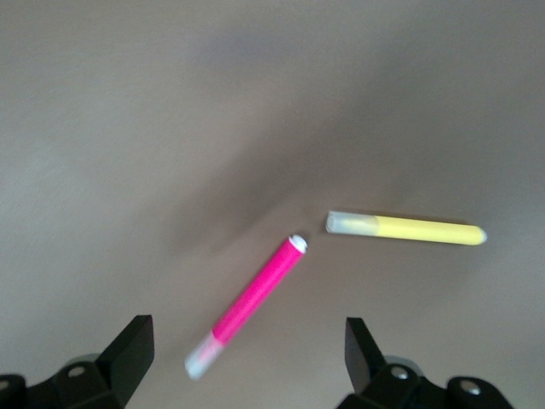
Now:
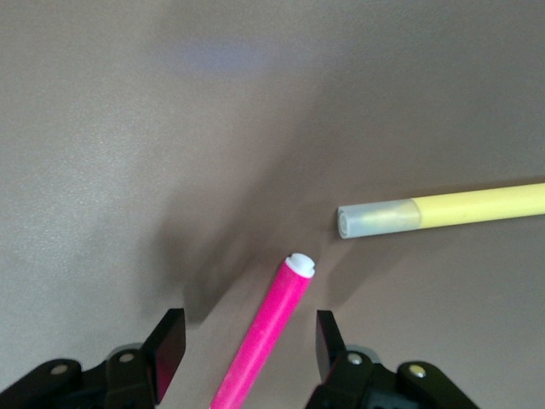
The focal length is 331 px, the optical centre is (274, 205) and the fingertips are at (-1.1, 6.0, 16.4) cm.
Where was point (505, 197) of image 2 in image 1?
[430, 227]
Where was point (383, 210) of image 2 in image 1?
[357, 219]
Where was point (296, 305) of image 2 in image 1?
[287, 271]
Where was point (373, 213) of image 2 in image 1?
[350, 220]
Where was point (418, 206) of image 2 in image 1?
[378, 221]
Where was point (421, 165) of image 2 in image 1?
[385, 197]
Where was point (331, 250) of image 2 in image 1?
[318, 238]
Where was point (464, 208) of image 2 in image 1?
[405, 229]
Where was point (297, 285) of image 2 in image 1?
[294, 255]
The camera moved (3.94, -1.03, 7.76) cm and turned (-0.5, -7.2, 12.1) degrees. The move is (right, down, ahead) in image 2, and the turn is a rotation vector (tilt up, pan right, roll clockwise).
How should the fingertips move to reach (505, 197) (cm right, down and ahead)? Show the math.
In image 1: (430, 227)
Lens distortion: small
Corrected for the turn = (430, 227) rotated by (0.5, 7.2, -12.1) degrees = (485, 185)
Parallax in x = 485 - 505 = -20 px
Pixels from centre = 485 - 274 = 211 px
Depth = (focal length * move right - pixels from centre * move ahead) / parallax = (331 * 3.94 - 211 * 7.76) / (-20) = (1304.14 - 1637.36) / (-20) = -333.22 / (-20) = 16.7 cm
Right of the camera = (x - centre x) * depth / focal length = (505 - 274) * 16.7 / 331 = 11.7 cm
Down from the camera = (y - centre y) * depth / focal length = (197 - 205) * 16.7 / 331 = -0.4 cm
Offset = (right, down, depth) - fingertips = (11.7, -0.4, 16.7) - (-1.1, 6.0, 16.4) = (12.8, -6.4, 0.3) cm
Would closing now pinch that exact spot? no
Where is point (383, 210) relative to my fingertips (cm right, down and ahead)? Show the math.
In image 1: (357, 219)
Lens distortion: small
Corrected for the turn = (357, 219) rotated by (0.5, 7.2, -12.1) degrees = (403, 194)
Parallax in x = 403 - 383 = 20 px
Pixels from centre = 403 - 274 = 129 px
Depth = (focal length * move right - pixels from centre * move ahead) / parallax = (331 * 3.94 - 129 * 7.76) / 20 = (1304.14 - 1001.04) / 20 = 303.1 / 20 = 15.2 cm
Right of the camera = (x - centre x) * depth / focal length = (383 - 274) * 15.2 / 331 = 5.0 cm
Down from the camera = (y - centre y) * depth / focal length = (210 - 205) * 15.2 / 331 = 0.2 cm
Offset = (right, down, depth) - fingertips = (5.0, 0.2, 15.2) - (-1.1, 6.0, 16.4) = (6.1, -5.8, -1.2) cm
Would closing now pinch that exact spot? no
